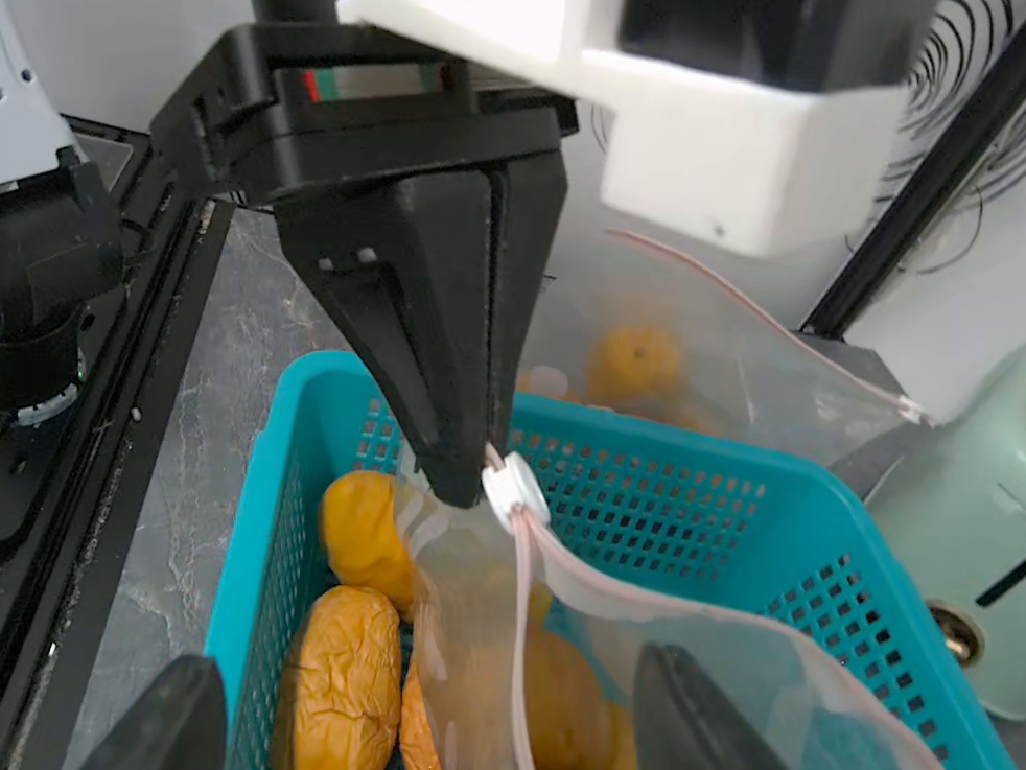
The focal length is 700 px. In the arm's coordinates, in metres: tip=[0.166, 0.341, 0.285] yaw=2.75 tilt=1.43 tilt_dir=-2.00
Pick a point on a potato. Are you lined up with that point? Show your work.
Potato: pixel (340, 674)
Where the gripper would land if lowered straight down: below the image
Offset right in the image ≈ 0.023 m
Offset up in the image ≈ 0.114 m
Image right, in the arm's axes = (cos(yaw), sin(yaw)) = (cos(2.75), sin(2.75)) = (-0.924, 0.382)
Image up, in the arm's axes = (-sin(yaw), cos(yaw)) = (-0.382, -0.924)
Move = offset right × image right + offset up × image up = 0.023 × (-0.924, 0.382) + 0.114 × (-0.382, -0.924) = (-0.065, -0.097) m
Target = tip + move = (0.166, 0.341) + (-0.065, -0.097) = (0.101, 0.244) m
Length of the move = √((-0.065)² + (-0.097)²) = 0.117 m
Lined up (within 0.02 m)? 0.117 ≥ 0.02, so no
